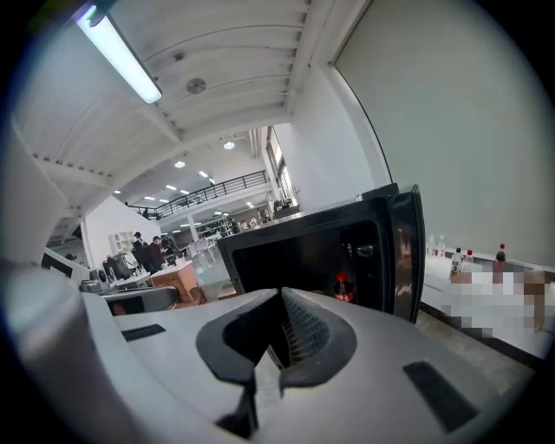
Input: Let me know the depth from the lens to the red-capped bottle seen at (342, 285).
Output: Around 0.40 meters.
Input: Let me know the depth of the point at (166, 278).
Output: Around 1.62 meters.
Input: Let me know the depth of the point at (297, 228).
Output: Around 0.25 meters.
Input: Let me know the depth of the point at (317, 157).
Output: Around 1.94 meters.
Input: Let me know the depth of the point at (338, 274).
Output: Around 0.41 meters.
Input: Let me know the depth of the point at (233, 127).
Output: Around 2.12 meters.
